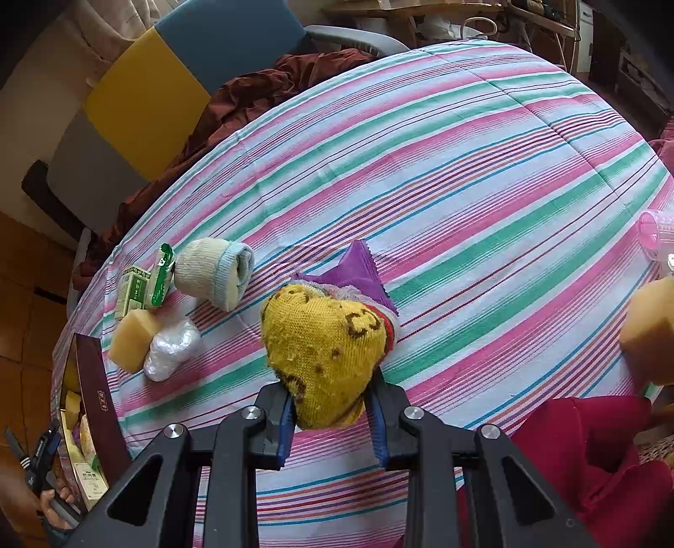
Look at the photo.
Question: Which is the more distant of the small green box at column 133, row 295 and the rolled cream sock at column 215, row 272? Answer in a sentence.
Answer: It would be the small green box.

Question: Identify the one closer to the camera: the yellow sponge at column 133, row 335 or the yellow knitted sock at column 324, row 346. Answer in a sentence.
Answer: The yellow knitted sock is in front.

Question: How far is the purple packet at column 360, row 270 from where the picture was taken, in m? Tell me briefly.
Answer: Depth: 0.157 m.

Question: Please report how much more distance separates the camera from the green packet at column 162, row 274 than from the surface at column 412, row 333. I need it in m. Tell me briefly.
Answer: Looks like 0.034 m.

Question: Please report the distance between the lens and the striped tablecloth at column 485, row 190. I need it in m. Tell me briefly.
Answer: Estimated at 0.170 m.

Question: Measure how far the yellow sponge at column 133, row 335 and the striped tablecloth at column 485, row 190 are from each other. I need it in m. Tell me briefly.
Answer: About 0.329 m apart.

Question: depth check: the surface at column 319, row 495 beyond the surface at column 314, row 113?
Answer: No.

Question: Give an estimate of the distance between the purple packet at column 360, row 270 and the yellow knitted sock at column 324, row 346. I need it in m. Tell me briefly.
Answer: About 0.082 m.

